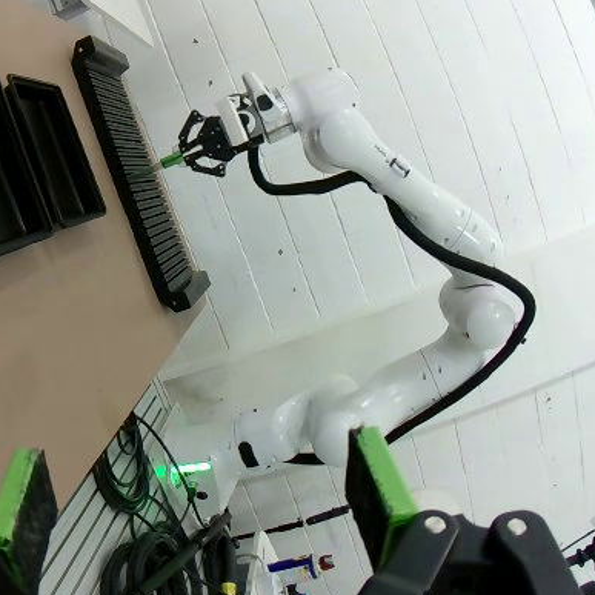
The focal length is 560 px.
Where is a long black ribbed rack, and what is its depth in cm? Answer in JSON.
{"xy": [180, 285], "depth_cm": 92.9}
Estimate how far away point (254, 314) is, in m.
2.135
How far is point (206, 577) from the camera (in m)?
1.009
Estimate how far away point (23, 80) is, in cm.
60.2
